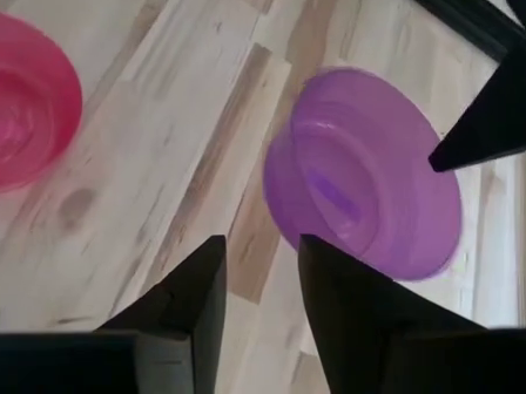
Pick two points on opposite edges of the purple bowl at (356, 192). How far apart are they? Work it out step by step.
True size ≈ 11.5 cm
Edges: (272, 141), (459, 200)
Size in pixels = √((459 − 272)² + (200 − 141)²) = 196 px
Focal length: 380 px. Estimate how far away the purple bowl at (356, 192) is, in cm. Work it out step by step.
Distance from the camera = focal length × true size / size in pixels = 380 × 11.5 / 196 = 22.3 cm
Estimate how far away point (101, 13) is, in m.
0.316
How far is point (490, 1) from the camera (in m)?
0.583
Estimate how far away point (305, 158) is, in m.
0.222
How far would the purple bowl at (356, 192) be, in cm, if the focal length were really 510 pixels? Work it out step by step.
Distance from the camera = focal length × true size / size in pixels = 510 × 11.5 / 196 = 29.9 cm
